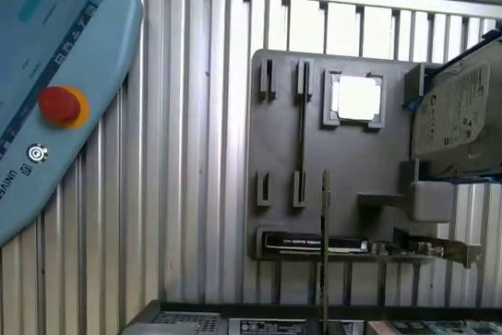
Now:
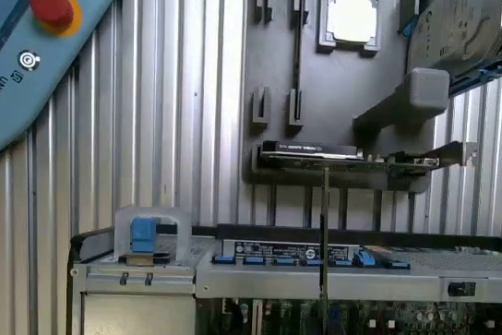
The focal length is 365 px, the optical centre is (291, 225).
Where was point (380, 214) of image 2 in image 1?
[385, 286]
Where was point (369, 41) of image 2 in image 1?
[373, 118]
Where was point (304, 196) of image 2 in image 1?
[310, 270]
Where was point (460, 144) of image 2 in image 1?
[465, 246]
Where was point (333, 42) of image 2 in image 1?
[337, 121]
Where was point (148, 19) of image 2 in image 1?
[153, 100]
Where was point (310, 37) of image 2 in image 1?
[314, 114]
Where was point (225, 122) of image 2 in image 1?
[230, 199]
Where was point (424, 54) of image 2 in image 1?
[429, 137]
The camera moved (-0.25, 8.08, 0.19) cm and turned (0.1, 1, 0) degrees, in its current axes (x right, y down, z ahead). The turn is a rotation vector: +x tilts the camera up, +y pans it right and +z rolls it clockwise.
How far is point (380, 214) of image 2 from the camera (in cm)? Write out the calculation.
In image 1: (385, 286)
Lens distortion: small
With the camera's turn undone = (385, 286) rotated by (-0.1, -1, 0) degrees = (378, 286)
Disparity in y = 286 − 214 = 72 px
Pixels from centre = 286 − 225 = 61 px
Depth = (focal length × move down − pixels from centre × move ahead) ÷ disparity = (365 × 8.08 − 61 × 0.19) ÷ 72 = (2949.2 − 11.59) ÷ 72 = 2937.61 ÷ 72 = 40.8 cm
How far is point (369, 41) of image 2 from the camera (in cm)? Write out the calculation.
In image 1: (373, 118)
Lens distortion: small
With the camera's turn undone = (373, 118) rotated by (-0.1, -1, 0) degrees = (366, 119)
Disparity in y = 119 − 41 = 78 px
Pixels from centre = 119 − 225 = -106 px
Depth = (focal length × move down − pixels from centre × move ahead) ÷ disparity = (365 × 8.08 − (-106) × 0.19) ÷ 78 = (2949.2 − (-20.14)) ÷ 78 = 2969.34 ÷ 78 = 38.1 cm
